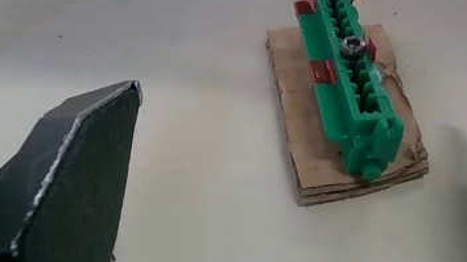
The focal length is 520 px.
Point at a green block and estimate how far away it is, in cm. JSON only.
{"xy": [359, 116], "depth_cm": 9.6}
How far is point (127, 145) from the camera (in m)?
0.09
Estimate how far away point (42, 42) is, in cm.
12.9
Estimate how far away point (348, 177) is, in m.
0.10
